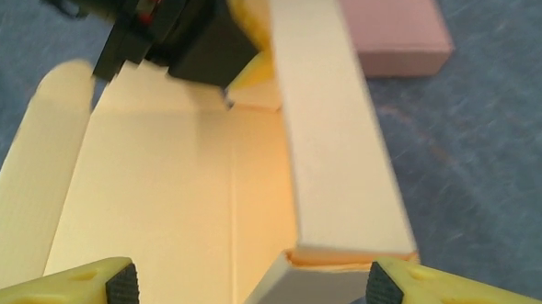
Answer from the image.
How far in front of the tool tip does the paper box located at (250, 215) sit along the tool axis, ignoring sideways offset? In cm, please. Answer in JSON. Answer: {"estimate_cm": 11.5}
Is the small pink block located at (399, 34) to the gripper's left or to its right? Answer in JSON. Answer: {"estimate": "right"}
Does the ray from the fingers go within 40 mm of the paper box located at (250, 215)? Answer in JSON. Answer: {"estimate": false}
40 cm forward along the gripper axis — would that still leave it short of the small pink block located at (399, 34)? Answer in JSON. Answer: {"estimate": false}
